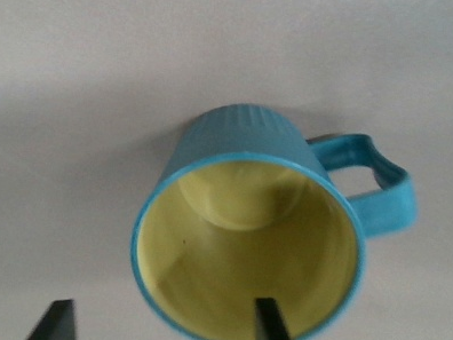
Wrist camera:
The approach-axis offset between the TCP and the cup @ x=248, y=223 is 0.08 meters.
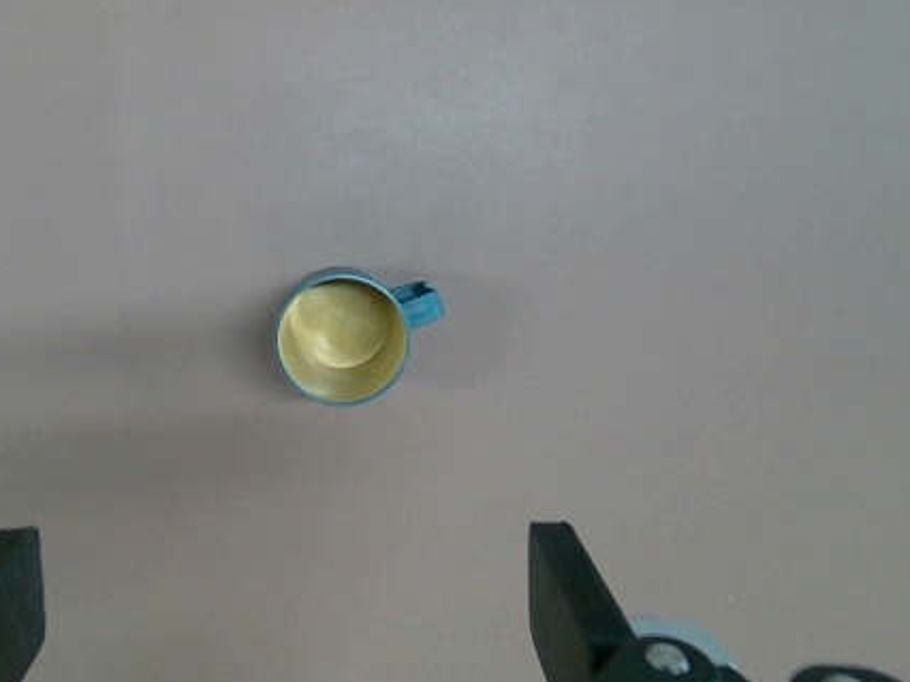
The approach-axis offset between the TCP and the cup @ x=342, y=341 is 0.42 meters.
